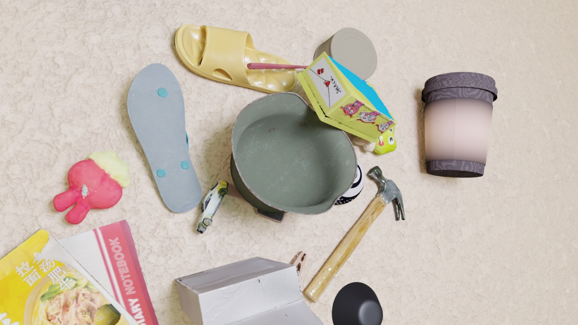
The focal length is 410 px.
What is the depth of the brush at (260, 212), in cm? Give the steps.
Edges: (228, 190), (282, 220)
True size across the view ≈ 12.4 cm
Size in the image = sqrt((282 - 228)^2 + (220 - 190)^2) = 62 px
Distance from the camera = focal length * true size / size in the image = 410 * 12.4 / 62 = 82.0 cm
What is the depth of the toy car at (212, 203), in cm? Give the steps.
Edges: (224, 180), (197, 231)
True size across the view ≈ 10.6 cm
Size in the image = sqrt((224 - 197)^2 + (231 - 180)^2) = 58 px
Distance from the camera = focal length * true size / size in the image = 410 * 10.6 / 58 = 74.9 cm
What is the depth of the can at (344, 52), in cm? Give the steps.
Edges: (318, 46), (375, 69)
True size across the view ≈ 14.1 cm
Size in the image = sqrt((375 - 318)^2 + (69 - 46)^2) = 61 px
Distance from the camera = focal length * true size / size in the image = 410 * 14.1 / 61 = 94.8 cm
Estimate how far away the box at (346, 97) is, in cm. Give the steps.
Edges: (308, 65), (376, 141)
True size across the view ≈ 20.8 cm
Size in the image = sqrt((376 - 308)^2 + (141 - 65)^2) = 102 px
Distance from the camera = focal length * true size / size in the image = 410 * 20.8 / 102 = 83.6 cm
